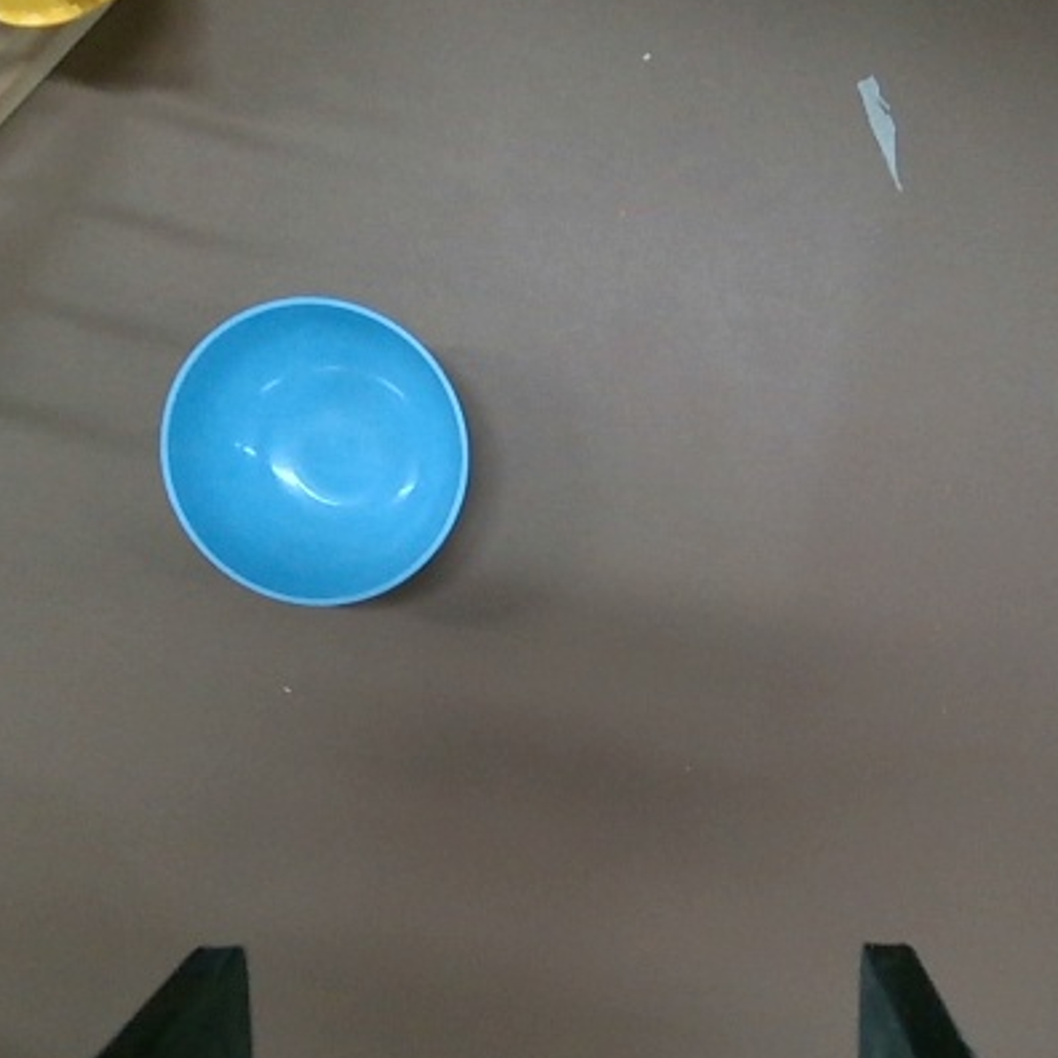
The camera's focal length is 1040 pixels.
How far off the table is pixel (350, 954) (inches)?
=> Around 0.0 inches
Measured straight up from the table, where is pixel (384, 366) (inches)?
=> Around 0.9 inches
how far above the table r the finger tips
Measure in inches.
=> Around 14.2 inches
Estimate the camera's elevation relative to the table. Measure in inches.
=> Around 20.2 inches
